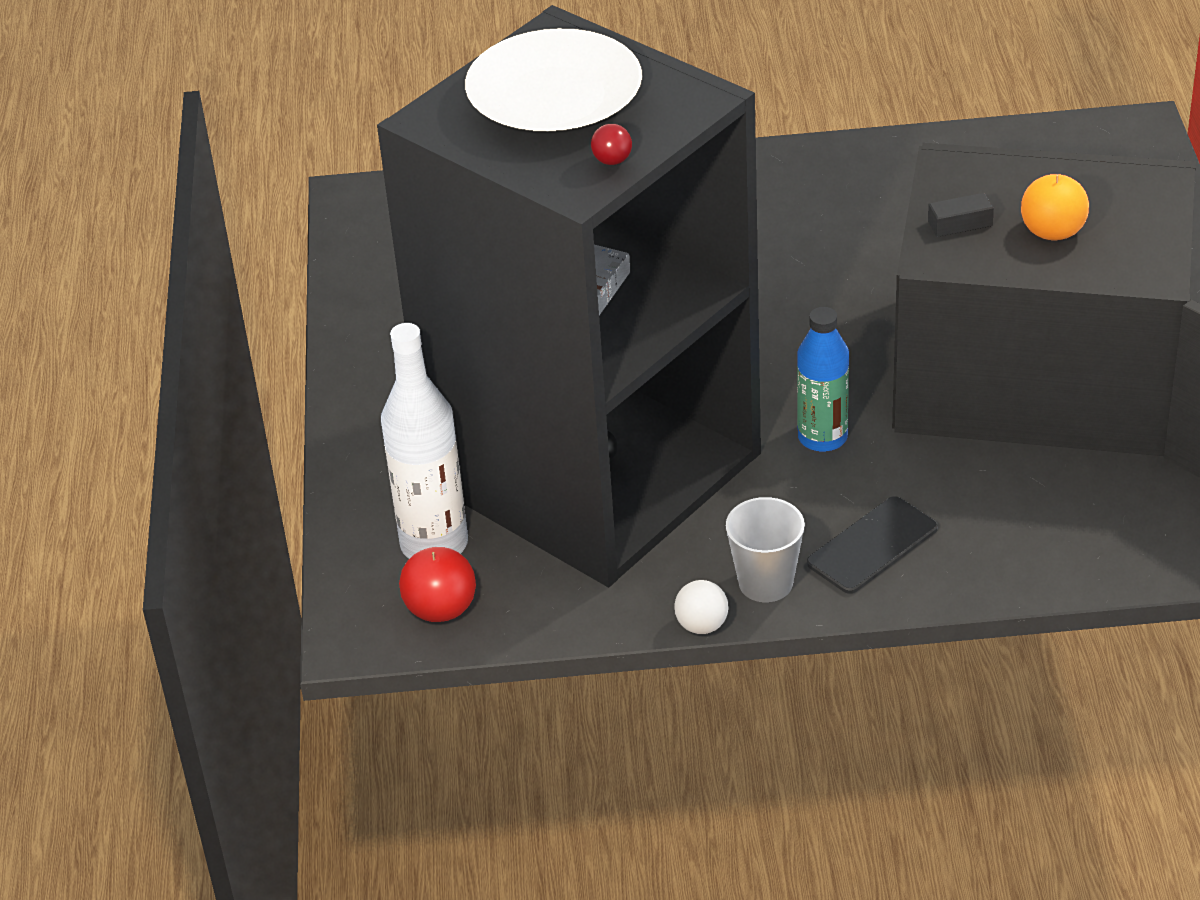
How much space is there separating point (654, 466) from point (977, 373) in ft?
1.23

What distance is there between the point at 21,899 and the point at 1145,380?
1735 mm

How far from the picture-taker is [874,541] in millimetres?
2809

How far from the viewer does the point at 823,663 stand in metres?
3.82

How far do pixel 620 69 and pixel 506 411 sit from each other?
1.254ft

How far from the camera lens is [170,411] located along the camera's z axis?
282.9 cm

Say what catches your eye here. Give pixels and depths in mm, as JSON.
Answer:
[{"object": "ball", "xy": [611, 144], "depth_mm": 2493}, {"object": "plate", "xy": [553, 79], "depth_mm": 2626}]

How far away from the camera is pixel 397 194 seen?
2.64 m

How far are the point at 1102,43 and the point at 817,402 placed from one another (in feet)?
7.57

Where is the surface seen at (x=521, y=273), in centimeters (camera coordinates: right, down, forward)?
(-7.8, -17.5, 256.7)

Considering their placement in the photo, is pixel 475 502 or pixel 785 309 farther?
pixel 785 309

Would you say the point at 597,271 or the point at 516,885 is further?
the point at 516,885

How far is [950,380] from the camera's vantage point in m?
2.88

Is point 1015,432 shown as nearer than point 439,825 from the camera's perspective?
Yes

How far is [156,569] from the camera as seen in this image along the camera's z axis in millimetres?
2650

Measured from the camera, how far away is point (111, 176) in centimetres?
480.9

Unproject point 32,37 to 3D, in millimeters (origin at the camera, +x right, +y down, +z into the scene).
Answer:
(-1135, -825, 5168)

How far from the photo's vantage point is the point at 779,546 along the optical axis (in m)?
2.78
